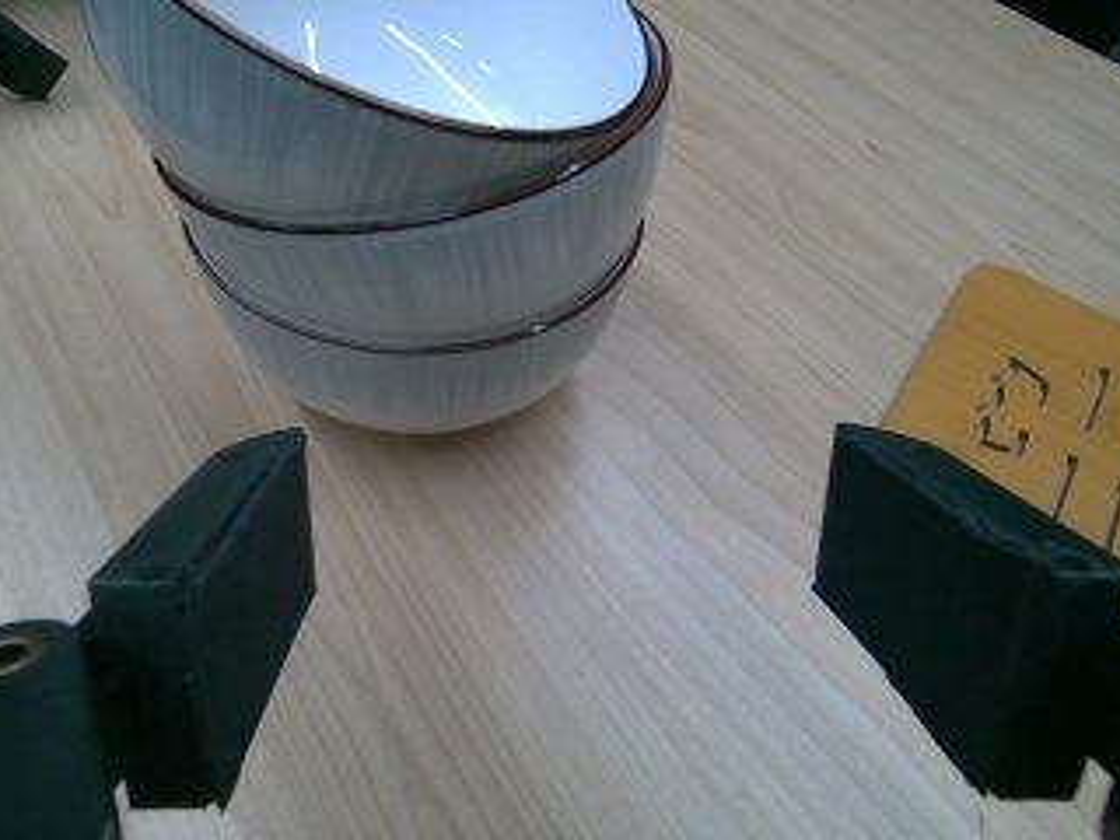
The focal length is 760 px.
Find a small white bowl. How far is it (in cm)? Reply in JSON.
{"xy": [456, 278], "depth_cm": 14.4}
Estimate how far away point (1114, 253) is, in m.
0.30
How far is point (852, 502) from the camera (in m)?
0.09
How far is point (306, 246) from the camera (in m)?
0.14
